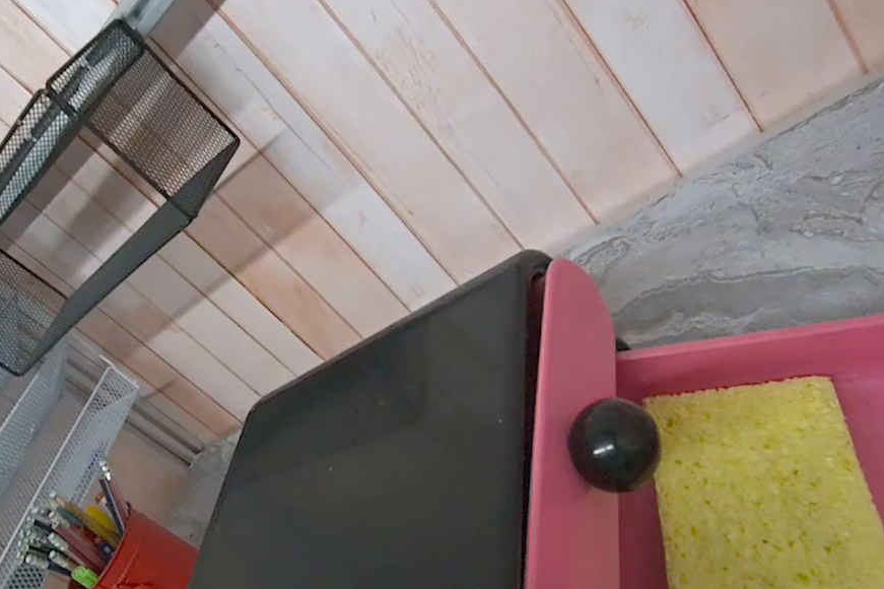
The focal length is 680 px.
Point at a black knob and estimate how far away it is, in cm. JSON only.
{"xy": [613, 432], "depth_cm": 23.6}
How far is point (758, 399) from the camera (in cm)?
30.4
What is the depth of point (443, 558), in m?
0.231
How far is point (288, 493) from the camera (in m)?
0.330
